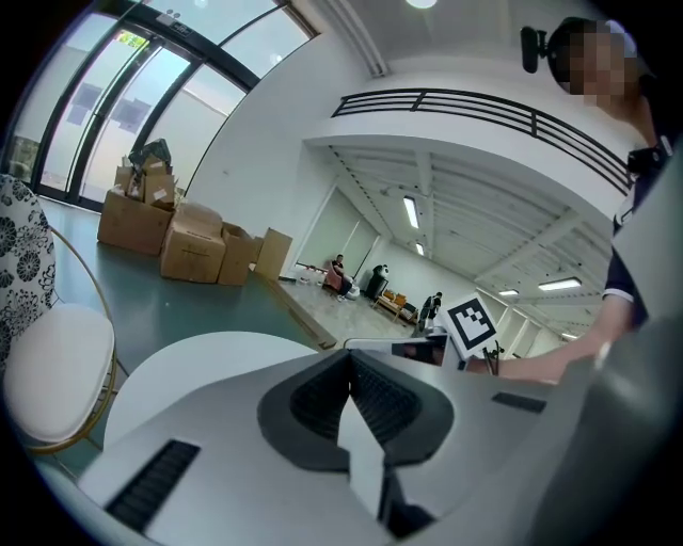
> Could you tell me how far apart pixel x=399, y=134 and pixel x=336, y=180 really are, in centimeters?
Approx. 204.1 centimeters
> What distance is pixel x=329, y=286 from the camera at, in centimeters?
Approx. 453.4 centimeters
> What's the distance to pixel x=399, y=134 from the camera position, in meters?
Approx. 1.406 meters
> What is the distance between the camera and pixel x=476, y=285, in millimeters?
Approx. 4870 millimeters
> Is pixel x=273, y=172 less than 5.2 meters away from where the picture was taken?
Yes
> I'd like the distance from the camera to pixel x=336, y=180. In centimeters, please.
Approx. 323.7 centimeters
